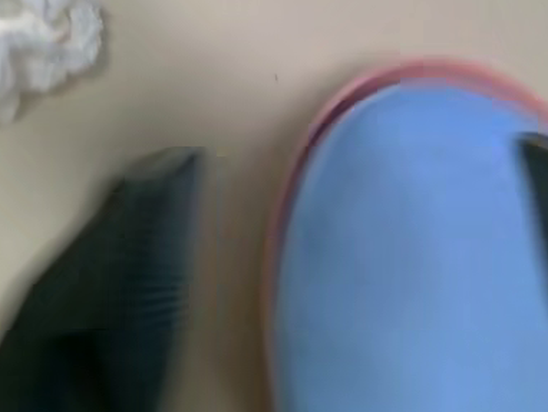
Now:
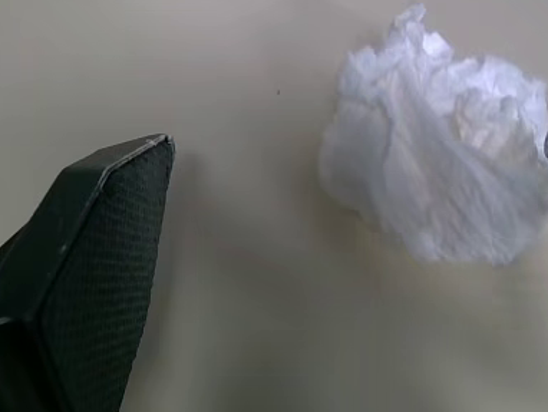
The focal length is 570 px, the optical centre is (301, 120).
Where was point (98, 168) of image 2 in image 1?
on the gripper
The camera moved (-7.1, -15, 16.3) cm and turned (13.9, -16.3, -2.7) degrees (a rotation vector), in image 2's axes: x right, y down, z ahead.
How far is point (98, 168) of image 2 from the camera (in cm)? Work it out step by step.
Match in image 1: it moves with the camera, so can't triangulate
Estimated depth ≈ 7.5 cm
